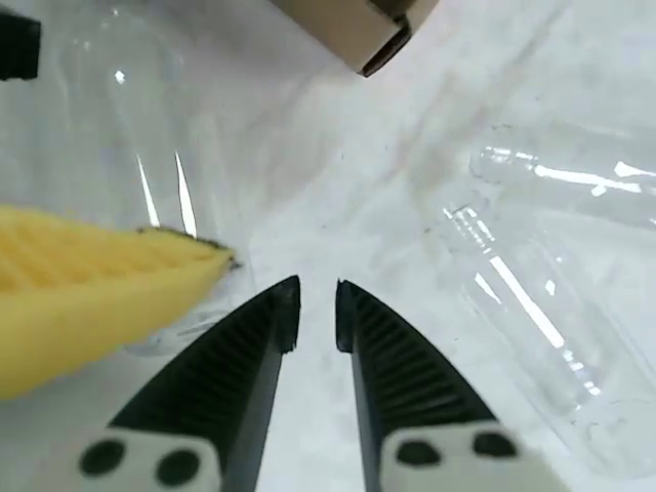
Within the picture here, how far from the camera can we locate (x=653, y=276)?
0.639 feet

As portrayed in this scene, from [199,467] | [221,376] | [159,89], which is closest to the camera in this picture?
[199,467]

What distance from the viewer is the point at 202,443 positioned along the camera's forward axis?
0.08 metres

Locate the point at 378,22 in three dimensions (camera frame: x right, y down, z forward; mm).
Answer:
(14, -53, 114)

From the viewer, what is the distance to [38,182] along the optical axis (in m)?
0.16

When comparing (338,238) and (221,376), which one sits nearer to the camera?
(221,376)

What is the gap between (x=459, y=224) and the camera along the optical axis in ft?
0.59

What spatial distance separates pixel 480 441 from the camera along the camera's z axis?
7.7 centimetres

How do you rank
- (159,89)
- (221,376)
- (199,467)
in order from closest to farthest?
(199,467)
(221,376)
(159,89)

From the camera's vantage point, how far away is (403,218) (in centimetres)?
17.8

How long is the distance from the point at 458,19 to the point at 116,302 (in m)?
0.16

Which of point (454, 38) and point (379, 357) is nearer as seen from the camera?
point (379, 357)

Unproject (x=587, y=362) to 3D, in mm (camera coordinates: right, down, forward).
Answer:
(111, 51, 195)

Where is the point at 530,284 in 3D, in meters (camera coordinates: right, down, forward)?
(0.084, 0.018, 0.188)

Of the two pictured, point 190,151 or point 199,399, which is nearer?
point 199,399

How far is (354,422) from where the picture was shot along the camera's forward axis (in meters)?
0.19

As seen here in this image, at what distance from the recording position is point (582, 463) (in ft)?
0.66

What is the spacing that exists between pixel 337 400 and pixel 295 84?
12.1 centimetres

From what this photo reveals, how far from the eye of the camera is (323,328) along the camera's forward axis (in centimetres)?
17.9

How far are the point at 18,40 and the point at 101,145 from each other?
2.80 inches

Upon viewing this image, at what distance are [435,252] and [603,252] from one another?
0.233 feet

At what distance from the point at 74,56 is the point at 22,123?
0.03 meters
